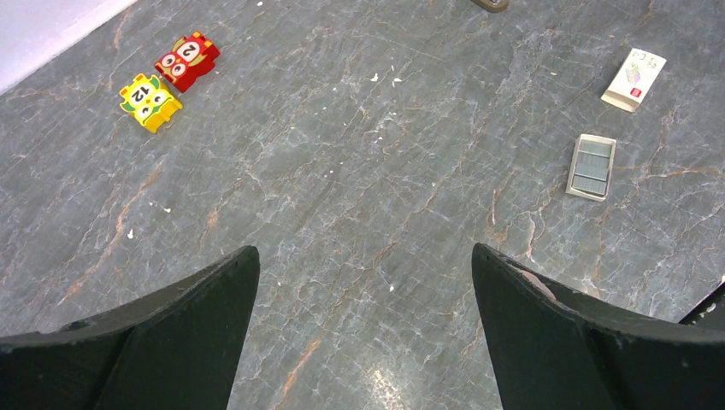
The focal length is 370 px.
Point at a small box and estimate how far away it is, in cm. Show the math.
Location: (638, 73)
Endpoints: (617, 106), (650, 53)
Apparent size = √((650 - 617)² + (106 - 53)²) = 62 px
Real size ≈ 5.6 cm
Distance = focal length × real size / apparent size = 370 × 5.6 / 62 = 33.4 cm
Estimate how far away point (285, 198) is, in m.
0.376
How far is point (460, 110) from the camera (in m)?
0.375
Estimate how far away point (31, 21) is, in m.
0.490
